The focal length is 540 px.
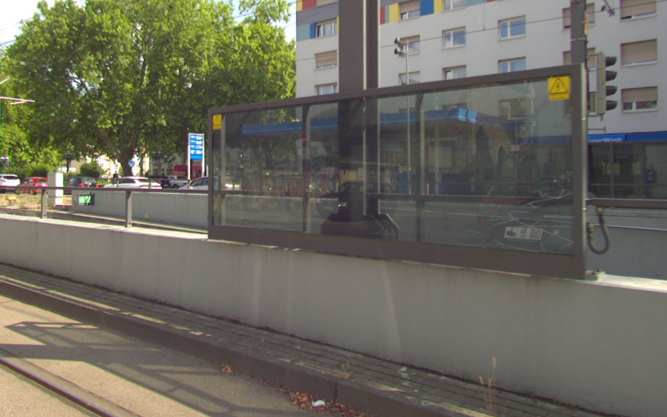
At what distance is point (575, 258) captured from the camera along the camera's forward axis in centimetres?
1086

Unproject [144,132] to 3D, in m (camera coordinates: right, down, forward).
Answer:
(-18.25, -7.08, 49.99)

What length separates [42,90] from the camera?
5160 cm

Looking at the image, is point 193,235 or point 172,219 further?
point 172,219

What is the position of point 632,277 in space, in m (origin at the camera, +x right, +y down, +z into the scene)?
(5.09, 1.12, 10.37)

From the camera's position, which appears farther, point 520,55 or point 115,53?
point 115,53

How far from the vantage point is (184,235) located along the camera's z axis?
15.7 m

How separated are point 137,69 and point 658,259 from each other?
46.4 meters

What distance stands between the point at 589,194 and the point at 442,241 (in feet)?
30.2

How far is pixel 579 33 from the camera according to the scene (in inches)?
415

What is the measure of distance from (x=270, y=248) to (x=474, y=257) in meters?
4.88

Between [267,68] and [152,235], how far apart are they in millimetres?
43607

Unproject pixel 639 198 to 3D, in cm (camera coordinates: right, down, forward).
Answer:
(164, -6, 323)

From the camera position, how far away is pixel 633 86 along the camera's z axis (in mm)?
35854

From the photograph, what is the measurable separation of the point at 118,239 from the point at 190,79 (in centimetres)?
4738

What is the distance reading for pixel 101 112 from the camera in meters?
44.7

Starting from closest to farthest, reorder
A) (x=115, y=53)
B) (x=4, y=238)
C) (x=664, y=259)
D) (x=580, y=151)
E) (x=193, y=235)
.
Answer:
(x=580, y=151), (x=4, y=238), (x=664, y=259), (x=193, y=235), (x=115, y=53)

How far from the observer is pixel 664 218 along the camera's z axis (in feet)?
33.3

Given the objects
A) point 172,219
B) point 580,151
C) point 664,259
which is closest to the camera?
point 580,151

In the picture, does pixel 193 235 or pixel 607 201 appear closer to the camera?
pixel 607 201

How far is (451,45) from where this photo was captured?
42.1 metres

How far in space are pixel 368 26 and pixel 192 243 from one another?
12.4 m

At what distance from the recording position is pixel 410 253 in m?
12.7
